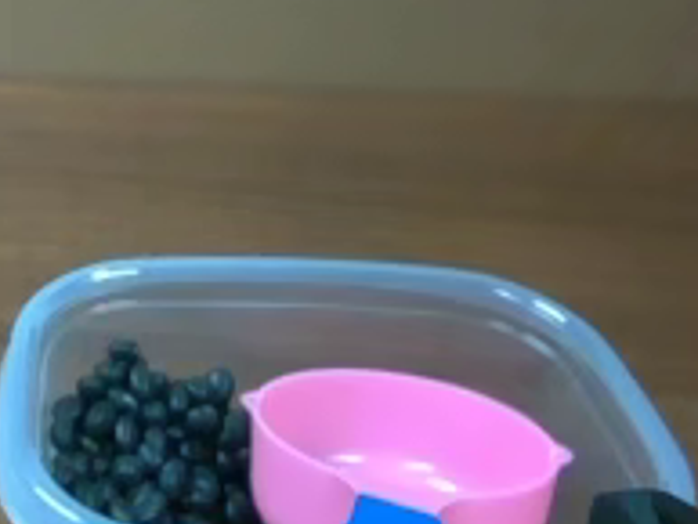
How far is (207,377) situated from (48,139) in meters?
0.245

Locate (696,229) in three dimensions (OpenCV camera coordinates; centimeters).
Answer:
(14.6, -1.7, 57.1)

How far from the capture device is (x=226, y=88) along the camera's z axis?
0.628 metres

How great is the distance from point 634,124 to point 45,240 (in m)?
0.330

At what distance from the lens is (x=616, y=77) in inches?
26.82

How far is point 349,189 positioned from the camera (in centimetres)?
55.2

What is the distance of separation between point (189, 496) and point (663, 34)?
1.485 feet

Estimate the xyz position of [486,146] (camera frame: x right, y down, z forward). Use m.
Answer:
(0.064, -0.058, 0.614)

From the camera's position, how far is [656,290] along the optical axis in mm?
520

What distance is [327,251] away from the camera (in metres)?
0.506

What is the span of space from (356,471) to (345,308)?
46 millimetres

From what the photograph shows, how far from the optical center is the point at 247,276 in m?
0.346

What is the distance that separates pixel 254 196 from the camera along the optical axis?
1.759 feet

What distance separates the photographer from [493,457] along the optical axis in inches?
13.11

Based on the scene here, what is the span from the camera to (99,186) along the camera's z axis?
52.1 cm

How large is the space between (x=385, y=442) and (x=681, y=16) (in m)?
0.406

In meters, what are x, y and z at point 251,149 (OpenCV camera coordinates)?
(-0.048, -0.054, 0.574)
